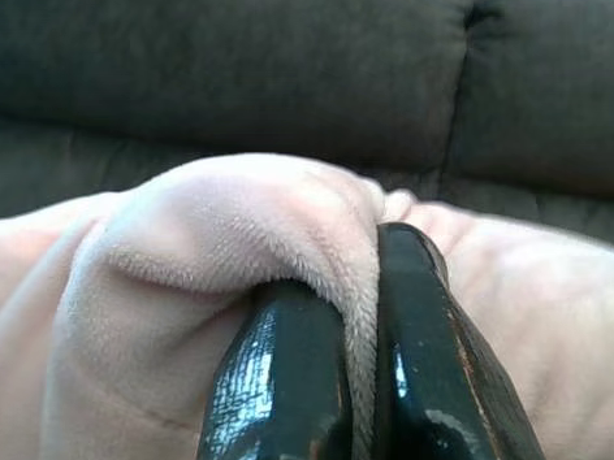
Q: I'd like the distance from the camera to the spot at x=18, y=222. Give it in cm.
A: Roughly 12.6 cm
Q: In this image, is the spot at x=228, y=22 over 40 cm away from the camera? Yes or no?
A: Yes
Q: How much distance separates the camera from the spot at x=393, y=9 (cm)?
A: Roughly 51.8 cm
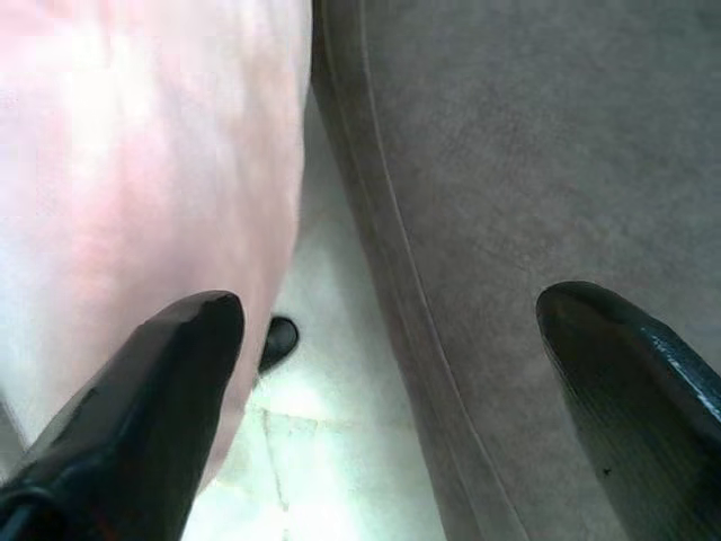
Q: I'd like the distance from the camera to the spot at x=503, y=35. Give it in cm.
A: Roughly 28.4 cm
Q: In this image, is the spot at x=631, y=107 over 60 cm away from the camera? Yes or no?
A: No
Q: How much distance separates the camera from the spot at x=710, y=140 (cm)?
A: Roughly 26.5 cm
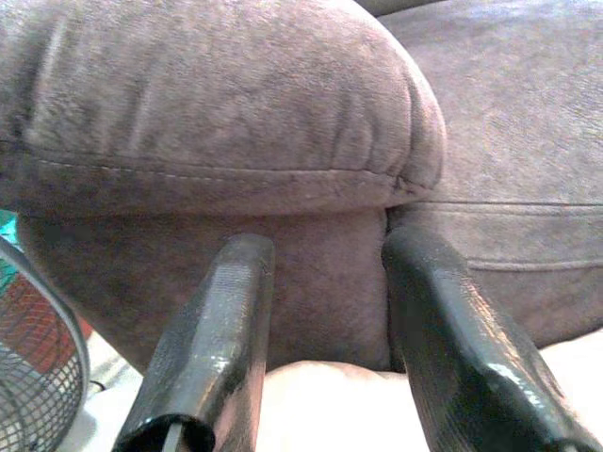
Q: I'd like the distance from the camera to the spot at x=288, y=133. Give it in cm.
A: Roughly 16.3 cm
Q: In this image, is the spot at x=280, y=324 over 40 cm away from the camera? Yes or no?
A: No
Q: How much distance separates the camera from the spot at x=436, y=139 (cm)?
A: Roughly 20.2 cm
